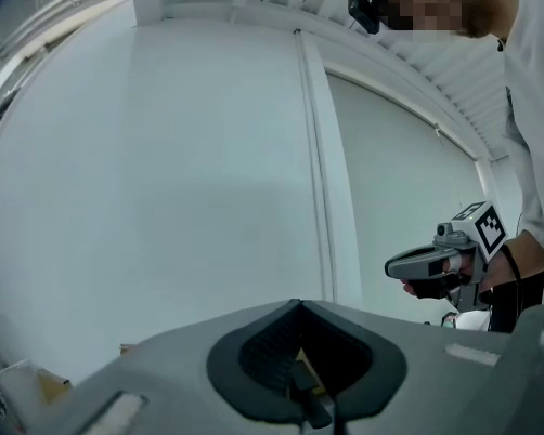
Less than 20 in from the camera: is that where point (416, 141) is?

Nope.

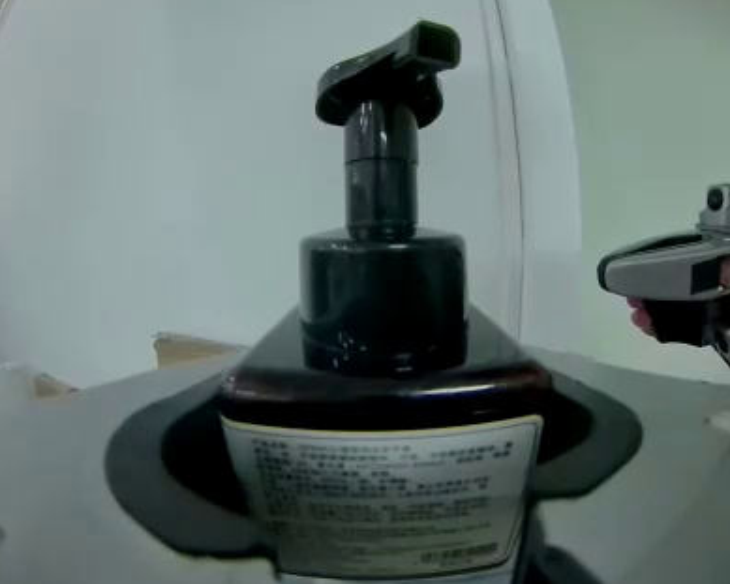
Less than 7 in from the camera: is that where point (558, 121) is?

Nope.

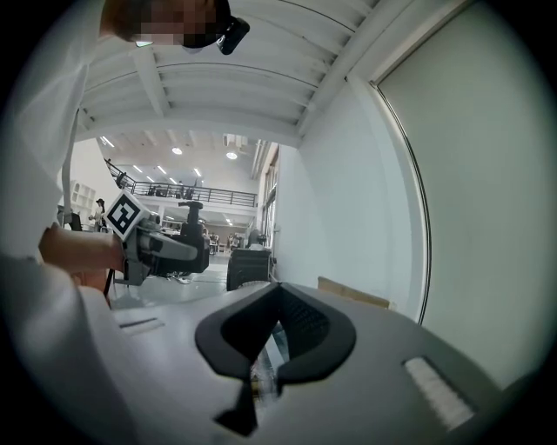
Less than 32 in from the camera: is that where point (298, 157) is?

Nope.

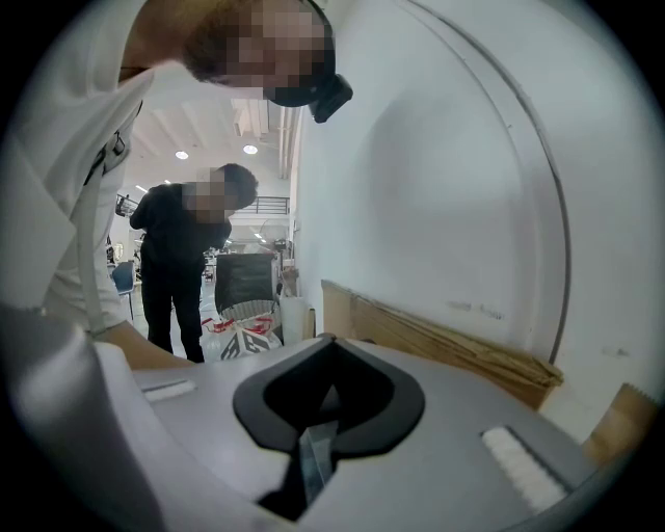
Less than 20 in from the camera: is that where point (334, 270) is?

Nope.

